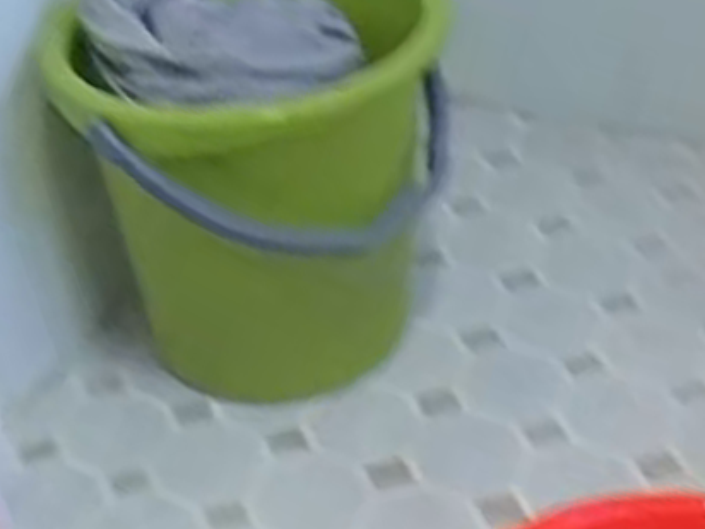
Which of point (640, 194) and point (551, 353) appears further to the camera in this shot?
point (640, 194)

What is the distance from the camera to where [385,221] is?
105.7cm

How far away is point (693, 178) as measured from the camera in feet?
4.589

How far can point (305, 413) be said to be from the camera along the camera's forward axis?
114.0cm

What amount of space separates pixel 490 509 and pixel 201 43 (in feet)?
1.423

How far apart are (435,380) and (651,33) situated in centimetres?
62.3

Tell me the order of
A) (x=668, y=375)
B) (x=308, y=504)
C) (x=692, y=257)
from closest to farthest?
1. (x=308, y=504)
2. (x=668, y=375)
3. (x=692, y=257)

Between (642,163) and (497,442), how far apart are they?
461mm

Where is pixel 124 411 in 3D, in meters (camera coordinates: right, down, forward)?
(-0.205, 0.132, 1.162)

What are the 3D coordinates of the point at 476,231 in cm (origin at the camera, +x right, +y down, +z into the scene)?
(12.5, -3.3, 133.4)

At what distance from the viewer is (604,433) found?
109.4cm

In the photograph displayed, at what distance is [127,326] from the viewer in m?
1.194

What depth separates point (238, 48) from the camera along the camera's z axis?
1054 millimetres

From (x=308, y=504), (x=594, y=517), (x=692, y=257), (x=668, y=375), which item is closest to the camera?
(x=594, y=517)

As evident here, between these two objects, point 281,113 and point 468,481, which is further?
point 468,481

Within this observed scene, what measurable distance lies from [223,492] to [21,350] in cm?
24.5

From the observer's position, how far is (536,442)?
1094 millimetres

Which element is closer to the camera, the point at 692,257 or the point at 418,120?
the point at 418,120

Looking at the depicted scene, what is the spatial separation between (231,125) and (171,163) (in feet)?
0.180

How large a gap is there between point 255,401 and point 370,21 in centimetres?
35.1

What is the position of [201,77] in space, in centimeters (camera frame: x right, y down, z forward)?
(-11.8, -14.5, 101.4)

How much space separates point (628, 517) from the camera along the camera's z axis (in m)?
0.871

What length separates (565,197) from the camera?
1383 mm
